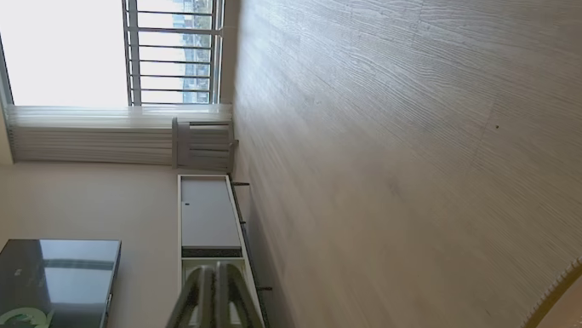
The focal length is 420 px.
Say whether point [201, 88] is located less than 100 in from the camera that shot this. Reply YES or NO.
NO
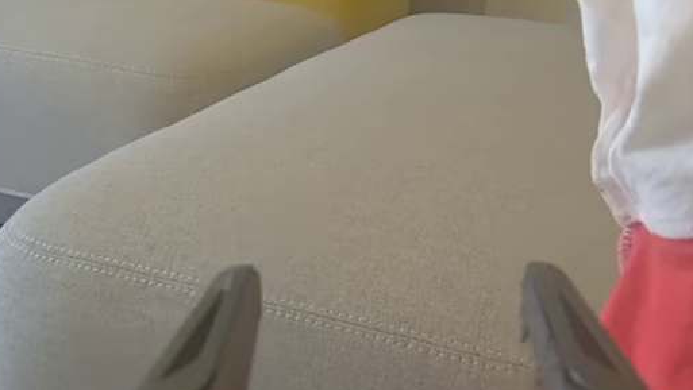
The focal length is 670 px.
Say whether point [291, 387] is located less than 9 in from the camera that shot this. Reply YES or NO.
NO
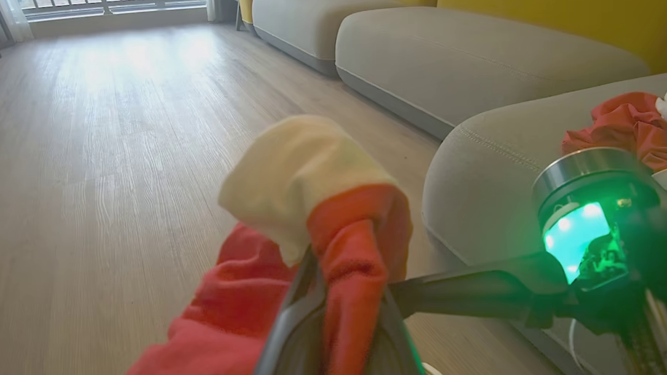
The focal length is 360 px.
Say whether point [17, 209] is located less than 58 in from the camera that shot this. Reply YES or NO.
YES
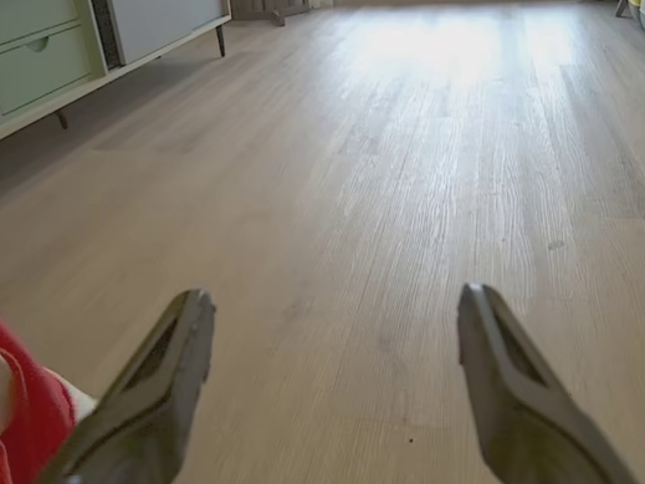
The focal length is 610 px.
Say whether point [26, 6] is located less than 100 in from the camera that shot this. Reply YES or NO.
YES
